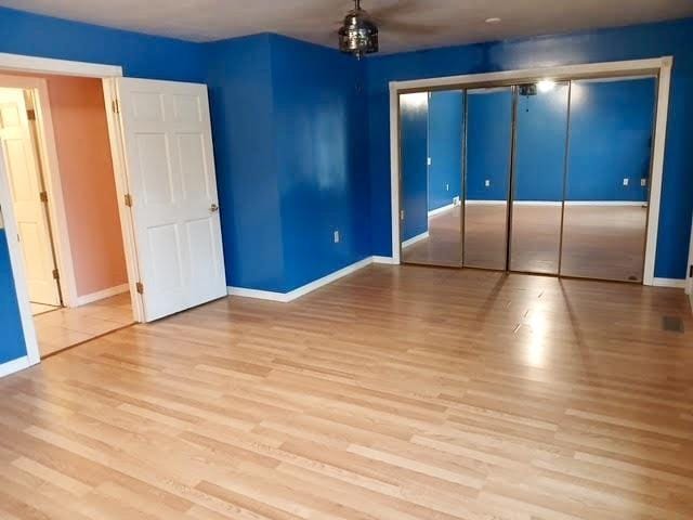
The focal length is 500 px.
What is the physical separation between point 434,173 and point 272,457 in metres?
5.07

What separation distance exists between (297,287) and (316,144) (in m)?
1.45

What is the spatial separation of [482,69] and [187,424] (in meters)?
4.42

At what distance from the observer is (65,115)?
469 cm

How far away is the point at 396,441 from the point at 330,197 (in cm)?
331

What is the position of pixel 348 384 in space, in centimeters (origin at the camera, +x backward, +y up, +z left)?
(-305, -76, -1)

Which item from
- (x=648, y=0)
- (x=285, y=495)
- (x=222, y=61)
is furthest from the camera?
(x=222, y=61)

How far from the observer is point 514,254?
6008 mm

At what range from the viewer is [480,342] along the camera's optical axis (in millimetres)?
3605

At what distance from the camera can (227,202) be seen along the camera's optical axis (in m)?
4.85

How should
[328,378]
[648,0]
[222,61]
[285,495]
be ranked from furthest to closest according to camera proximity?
1. [222,61]
2. [648,0]
3. [328,378]
4. [285,495]

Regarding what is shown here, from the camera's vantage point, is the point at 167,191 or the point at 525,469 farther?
the point at 167,191

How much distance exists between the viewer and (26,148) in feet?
15.3

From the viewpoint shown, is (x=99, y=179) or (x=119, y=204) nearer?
(x=119, y=204)

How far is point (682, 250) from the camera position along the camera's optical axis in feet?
15.3

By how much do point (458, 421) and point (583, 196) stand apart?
4.47m

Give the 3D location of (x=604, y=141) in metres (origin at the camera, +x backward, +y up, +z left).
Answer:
(-5.50, 1.31, -2.85)

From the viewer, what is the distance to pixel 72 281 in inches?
191

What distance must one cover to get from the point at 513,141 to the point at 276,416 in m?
3.90

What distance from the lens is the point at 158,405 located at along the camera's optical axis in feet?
9.42

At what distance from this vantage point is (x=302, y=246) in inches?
193

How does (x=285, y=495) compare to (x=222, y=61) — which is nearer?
(x=285, y=495)

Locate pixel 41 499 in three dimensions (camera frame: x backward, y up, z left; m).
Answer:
(-2.09, -1.00, 1.28)
